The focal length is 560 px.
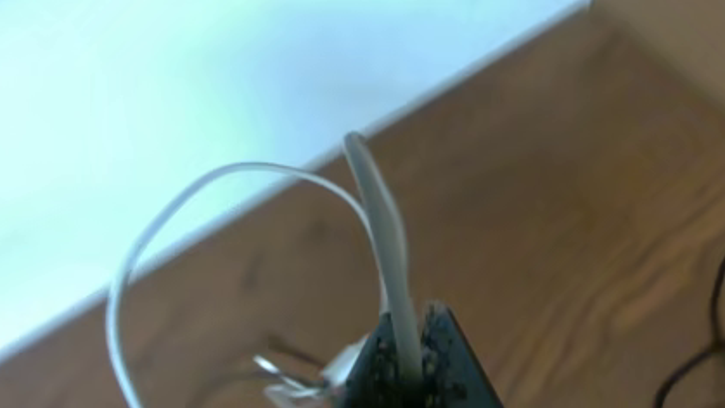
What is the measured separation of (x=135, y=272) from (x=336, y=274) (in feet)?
0.782

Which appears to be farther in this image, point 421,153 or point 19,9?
point 421,153

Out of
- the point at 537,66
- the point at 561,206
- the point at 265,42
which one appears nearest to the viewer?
the point at 265,42

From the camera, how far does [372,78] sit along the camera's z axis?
628mm

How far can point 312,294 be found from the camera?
61.9 centimetres

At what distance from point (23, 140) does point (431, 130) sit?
1.382 ft

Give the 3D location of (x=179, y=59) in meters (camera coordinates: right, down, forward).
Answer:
(-0.161, -0.128, 0.499)

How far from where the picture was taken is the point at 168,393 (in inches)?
23.82

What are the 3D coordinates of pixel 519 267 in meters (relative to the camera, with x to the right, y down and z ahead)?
(0.163, 0.065, 0.575)

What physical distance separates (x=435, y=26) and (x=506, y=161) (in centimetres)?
17.4

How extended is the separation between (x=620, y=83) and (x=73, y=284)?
26.25 inches

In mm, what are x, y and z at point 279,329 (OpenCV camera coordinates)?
(-86, 131, 609)

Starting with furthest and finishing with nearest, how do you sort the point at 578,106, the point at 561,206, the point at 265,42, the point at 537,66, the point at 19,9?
the point at 537,66 → the point at 578,106 → the point at 561,206 → the point at 265,42 → the point at 19,9

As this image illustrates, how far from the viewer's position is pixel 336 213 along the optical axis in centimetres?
66.1

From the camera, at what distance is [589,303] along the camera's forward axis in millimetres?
541

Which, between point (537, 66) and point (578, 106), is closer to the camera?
point (578, 106)

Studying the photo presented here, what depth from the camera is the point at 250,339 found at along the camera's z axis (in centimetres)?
61.2

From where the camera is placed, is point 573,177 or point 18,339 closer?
point 573,177

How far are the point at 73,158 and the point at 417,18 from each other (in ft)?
1.199

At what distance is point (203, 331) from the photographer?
0.630m

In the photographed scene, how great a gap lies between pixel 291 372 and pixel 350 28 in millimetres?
352

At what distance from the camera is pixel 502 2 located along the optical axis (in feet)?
2.100

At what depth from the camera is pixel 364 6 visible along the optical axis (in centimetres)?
55.0
